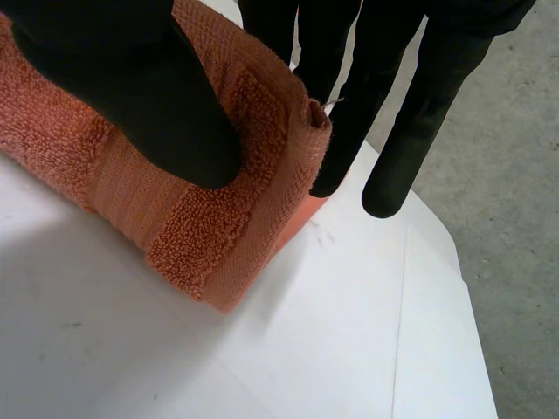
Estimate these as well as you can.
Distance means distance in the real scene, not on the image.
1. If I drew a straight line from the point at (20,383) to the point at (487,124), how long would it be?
64 centimetres
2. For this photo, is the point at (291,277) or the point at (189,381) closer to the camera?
the point at (189,381)
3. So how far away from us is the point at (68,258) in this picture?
14 centimetres
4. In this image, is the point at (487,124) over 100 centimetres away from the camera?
no
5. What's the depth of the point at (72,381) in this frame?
11 centimetres
